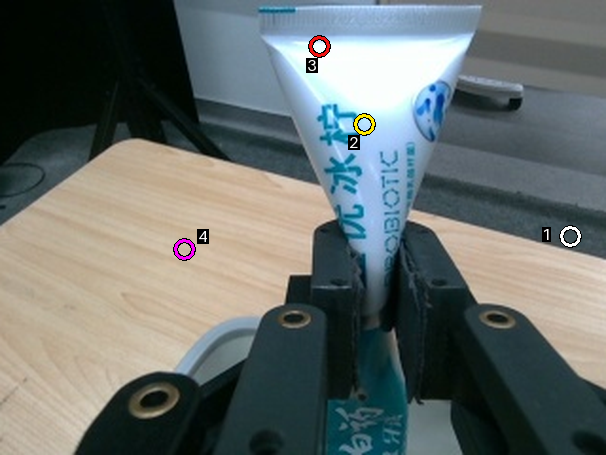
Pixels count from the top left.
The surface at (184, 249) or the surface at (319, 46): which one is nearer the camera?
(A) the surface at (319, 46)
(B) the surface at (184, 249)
(A)
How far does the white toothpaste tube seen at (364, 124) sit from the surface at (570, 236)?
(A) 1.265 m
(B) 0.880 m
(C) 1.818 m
(A)
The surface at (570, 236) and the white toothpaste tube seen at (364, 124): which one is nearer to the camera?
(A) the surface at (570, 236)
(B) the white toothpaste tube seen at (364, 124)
(B)
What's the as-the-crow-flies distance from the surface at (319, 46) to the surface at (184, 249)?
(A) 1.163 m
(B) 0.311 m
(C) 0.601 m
(B)
